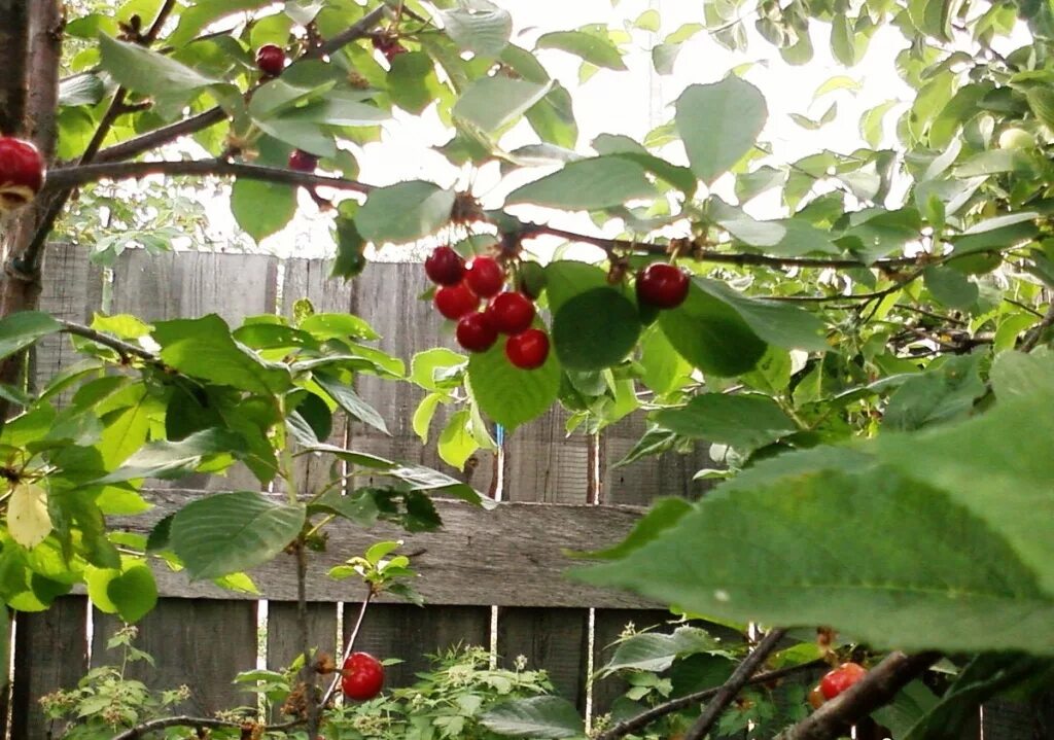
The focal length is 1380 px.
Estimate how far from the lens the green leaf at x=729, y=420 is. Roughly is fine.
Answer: ~0.74 m.
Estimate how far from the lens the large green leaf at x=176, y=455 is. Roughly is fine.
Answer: ~0.82 m.
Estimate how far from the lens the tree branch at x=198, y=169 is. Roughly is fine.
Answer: ~0.85 m.
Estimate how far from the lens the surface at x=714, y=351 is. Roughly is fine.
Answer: ~0.82 m.
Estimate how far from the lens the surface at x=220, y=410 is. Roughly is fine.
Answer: ~0.96 m.
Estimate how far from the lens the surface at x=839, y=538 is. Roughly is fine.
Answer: ~0.44 m.
